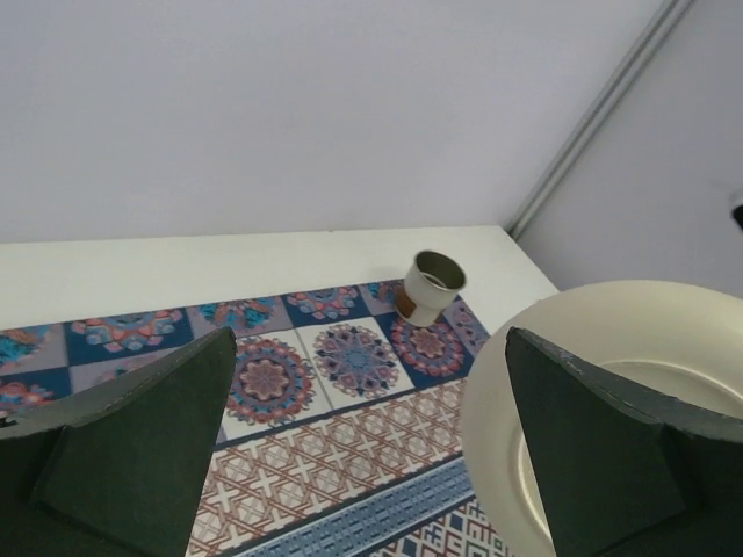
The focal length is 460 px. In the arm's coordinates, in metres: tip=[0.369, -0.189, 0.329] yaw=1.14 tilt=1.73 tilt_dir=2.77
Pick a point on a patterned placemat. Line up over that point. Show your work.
Patterned placemat: at (337, 461)
Spot straight below the gripper: below the image
Error right in the image ≈ 0.076 m
Error up in the image ≈ 0.124 m
Image right, in the arm's axes = (cos(yaw), sin(yaw)) = (cos(1.14), sin(1.14)) = (0.418, 0.909)
Image up, in the arm's axes = (-sin(yaw), cos(yaw)) = (-0.909, 0.418)
Move = error right · image right + error up · image up = 0.076 · (0.418, 0.909) + 0.124 · (-0.909, 0.418) = (-0.081, 0.121) m
New position = tip + move = (0.369, -0.189) + (-0.081, 0.121) = (0.288, -0.068) m
Length of the move = √((-0.081)² + 0.121²) = 0.146 m
Lined up to begin with (within 0.02 m)? 0.146 ≥ 0.02, so no
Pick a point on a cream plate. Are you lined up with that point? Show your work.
Cream plate: at (666, 335)
Spot straight below the gripper: below the image
Error right in the image ≈ 0.151 m
Error up in the image ≈ 0.046 m
Image right, in the arm's axes = (cos(yaw), sin(yaw)) = (cos(1.14), sin(1.14)) = (0.418, 0.909)
Image up, in the arm's axes = (-sin(yaw), cos(yaw)) = (-0.909, 0.418)
Move = error right · image right + error up · image up = 0.151 · (0.418, 0.909) + 0.046 · (-0.909, 0.418) = (0.021, 0.156) m
New position = tip + move = (0.369, -0.189) + (0.021, 0.156) = (0.390, -0.033) m
Length of the move = √(0.021² + 0.156²) = 0.157 m
Lined up (within 0.02 m)? 0.157 ≥ 0.02, so no
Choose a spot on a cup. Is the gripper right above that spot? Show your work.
Cup: at (439, 289)
Spot straight below the gripper: below the image
Error right in the image ≈ 0.174 m
Error up in the image ≈ 0.333 m
Image right, in the arm's axes = (cos(yaw), sin(yaw)) = (cos(1.14), sin(1.14)) = (0.418, 0.909)
Image up, in the arm's axes = (-sin(yaw), cos(yaw)) = (-0.909, 0.418)
Move = error right · image right + error up · image up = 0.174 · (0.418, 0.909) + 0.333 · (-0.909, 0.418) = (-0.230, 0.297) m
New position = tip + move = (0.369, -0.189) + (-0.230, 0.297) = (0.139, 0.108) m
Length of the move = √((-0.230)² + 0.297²) = 0.376 m
Lined up (within 0.02 m)? 0.376 ≥ 0.02, so no
